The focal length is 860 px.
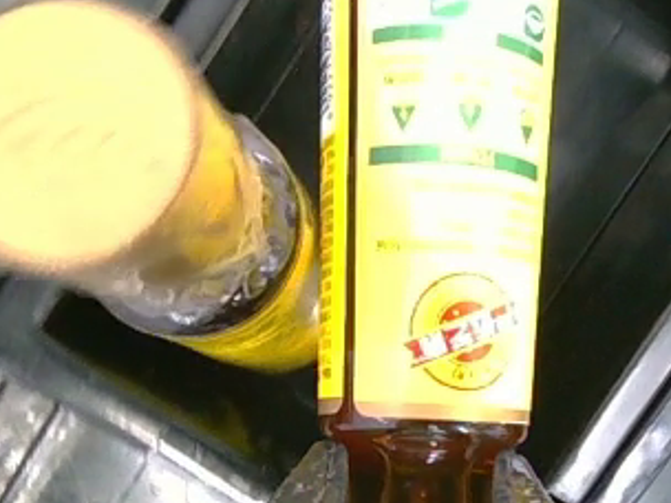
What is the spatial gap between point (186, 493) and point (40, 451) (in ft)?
0.142

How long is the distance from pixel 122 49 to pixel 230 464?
10.3cm

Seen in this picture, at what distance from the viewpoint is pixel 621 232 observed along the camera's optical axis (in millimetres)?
234

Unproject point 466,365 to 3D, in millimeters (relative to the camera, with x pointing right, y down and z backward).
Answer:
(21, 18, -132)

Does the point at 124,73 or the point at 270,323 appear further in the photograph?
the point at 270,323

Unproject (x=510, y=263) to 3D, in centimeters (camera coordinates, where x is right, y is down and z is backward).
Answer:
(2.8, 0.2, -13.8)

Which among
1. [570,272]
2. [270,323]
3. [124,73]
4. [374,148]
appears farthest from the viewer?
[570,272]

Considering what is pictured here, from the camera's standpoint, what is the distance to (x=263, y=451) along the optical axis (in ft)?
0.612

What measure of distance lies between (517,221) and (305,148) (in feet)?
0.373

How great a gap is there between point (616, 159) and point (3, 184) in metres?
0.190

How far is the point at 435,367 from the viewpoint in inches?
5.19

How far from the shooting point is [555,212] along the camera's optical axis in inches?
9.67

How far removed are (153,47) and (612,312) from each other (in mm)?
140

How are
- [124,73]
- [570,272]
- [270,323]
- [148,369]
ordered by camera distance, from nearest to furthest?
[124,73]
[270,323]
[148,369]
[570,272]

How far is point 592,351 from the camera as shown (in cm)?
19.3

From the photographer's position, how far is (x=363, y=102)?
0.473 ft

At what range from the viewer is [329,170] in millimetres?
149

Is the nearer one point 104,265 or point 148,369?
point 104,265

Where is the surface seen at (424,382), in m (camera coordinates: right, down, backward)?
(0.014, 0.020, -0.131)

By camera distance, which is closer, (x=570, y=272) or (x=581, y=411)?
(x=581, y=411)

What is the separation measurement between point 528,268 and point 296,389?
12.2 centimetres

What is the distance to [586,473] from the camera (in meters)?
0.170

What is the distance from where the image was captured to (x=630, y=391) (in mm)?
169
